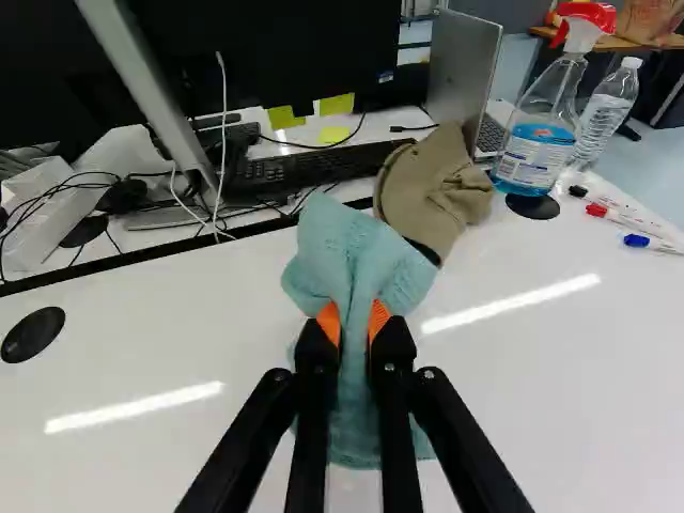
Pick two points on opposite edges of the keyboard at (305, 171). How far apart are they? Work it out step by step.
Real size ≈ 31.1 cm
Edge pixels: (228, 183), (384, 160)
Apparent size = √((384 - 228)² + (183 - 160)²) = 158 px
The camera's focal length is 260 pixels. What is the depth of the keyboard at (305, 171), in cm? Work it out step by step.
Depth = focal length · real size / apparent size = 260 · 31.1 / 158 = 51.2 cm
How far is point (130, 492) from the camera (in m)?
0.231
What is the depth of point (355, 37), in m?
0.425
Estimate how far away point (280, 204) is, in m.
0.487
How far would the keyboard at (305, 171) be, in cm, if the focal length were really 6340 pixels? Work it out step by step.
Depth = focal length · real size / apparent size = 6340 · 31.1 / 158 = 1247.9 cm
